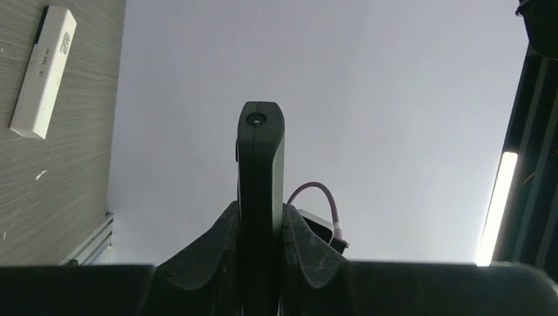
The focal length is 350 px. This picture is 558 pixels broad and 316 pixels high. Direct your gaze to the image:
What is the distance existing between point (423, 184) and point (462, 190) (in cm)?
11.0

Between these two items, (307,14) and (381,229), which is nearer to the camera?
(307,14)

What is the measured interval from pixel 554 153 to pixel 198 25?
9.171ft

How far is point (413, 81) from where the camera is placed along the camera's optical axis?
82.4cm

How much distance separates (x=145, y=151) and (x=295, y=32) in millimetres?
414

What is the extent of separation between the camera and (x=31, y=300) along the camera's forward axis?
0.031 meters

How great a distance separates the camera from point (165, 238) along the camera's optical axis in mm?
778

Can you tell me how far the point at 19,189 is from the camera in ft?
1.253

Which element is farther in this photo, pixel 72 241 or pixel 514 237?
pixel 514 237

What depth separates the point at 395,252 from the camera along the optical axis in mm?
889

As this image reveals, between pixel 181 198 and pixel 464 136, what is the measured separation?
697 mm

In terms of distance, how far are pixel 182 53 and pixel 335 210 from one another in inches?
19.51

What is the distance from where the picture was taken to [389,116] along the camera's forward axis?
2.717 ft

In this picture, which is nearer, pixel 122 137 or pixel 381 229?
pixel 122 137

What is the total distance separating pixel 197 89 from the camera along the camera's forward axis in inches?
29.18

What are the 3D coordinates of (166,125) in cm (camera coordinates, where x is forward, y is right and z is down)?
(74.0, -24.1, -6.9)

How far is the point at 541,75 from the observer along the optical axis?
258.9cm

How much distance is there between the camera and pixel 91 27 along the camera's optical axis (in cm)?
52.5

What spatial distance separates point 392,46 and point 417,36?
6.4cm

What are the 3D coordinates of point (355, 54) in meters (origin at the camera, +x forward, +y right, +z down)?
(0.792, 0.171, -0.232)

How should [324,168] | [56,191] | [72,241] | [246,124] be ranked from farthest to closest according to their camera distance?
[324,168] → [72,241] → [56,191] → [246,124]

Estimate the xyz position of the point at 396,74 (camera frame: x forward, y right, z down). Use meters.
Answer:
(0.815, 0.269, -0.192)

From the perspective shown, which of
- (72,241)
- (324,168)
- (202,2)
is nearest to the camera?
(72,241)
